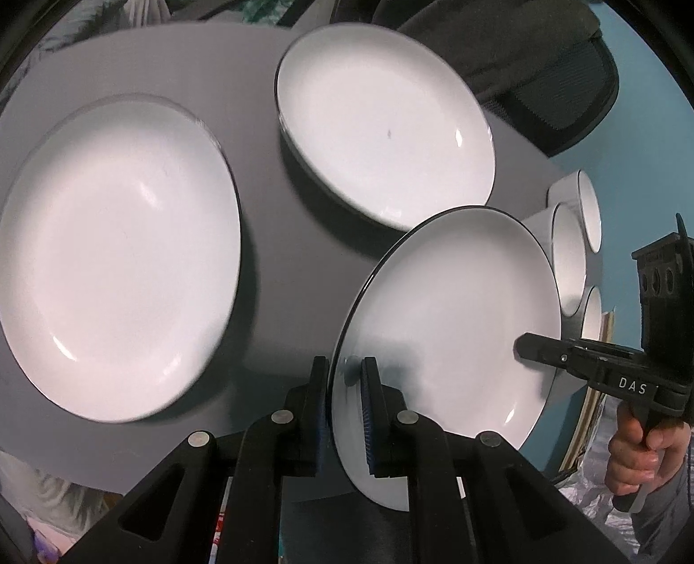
viewer distance to the spot at pixel 503,259 (mm): 146
nearer of the spot at pixel 127,312 and the spot at pixel 511,192: spot at pixel 127,312
distance camera to the spot at pixel 189,190 (mm): 127
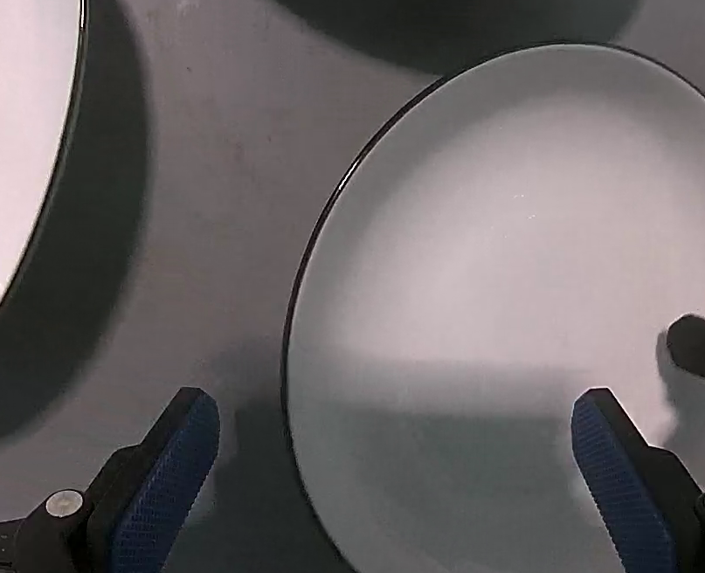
viewer distance to the spot at pixel 98,531 (mm): 72
distance camera to the spot at pixel 570,504 (mm): 150
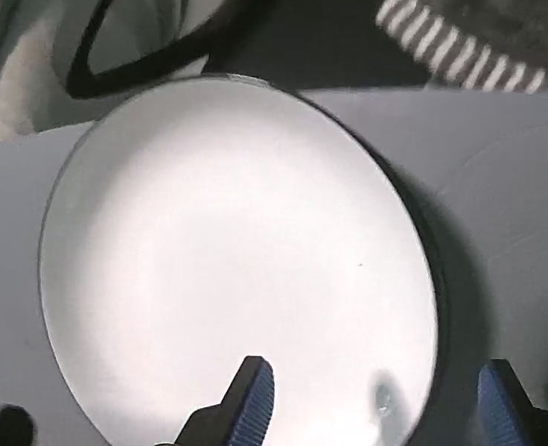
viewer distance to the spot at pixel 496,63 (mm): 329
distance camera to the spot at pixel 137,119 (mm): 168
